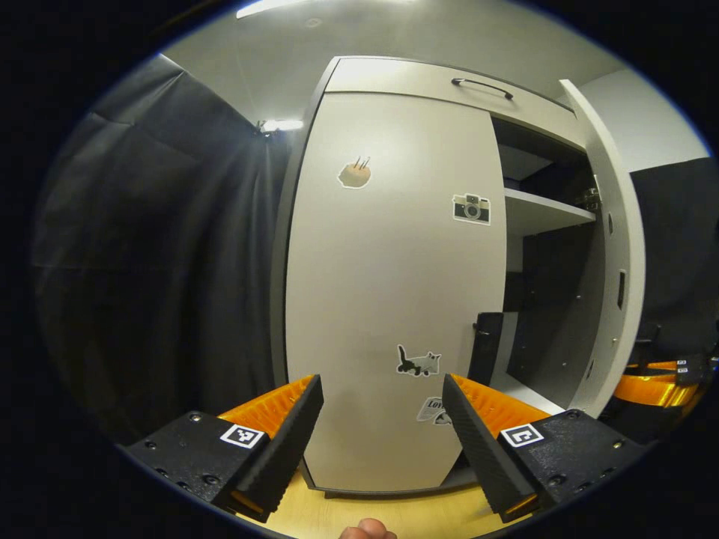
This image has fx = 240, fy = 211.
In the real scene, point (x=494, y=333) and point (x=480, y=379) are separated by 0.059 m, point to point.
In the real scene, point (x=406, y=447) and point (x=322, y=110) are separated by 0.532 m, point to point.
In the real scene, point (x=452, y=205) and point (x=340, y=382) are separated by 0.257 m, point to point.
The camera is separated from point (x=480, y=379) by 0.203 m.
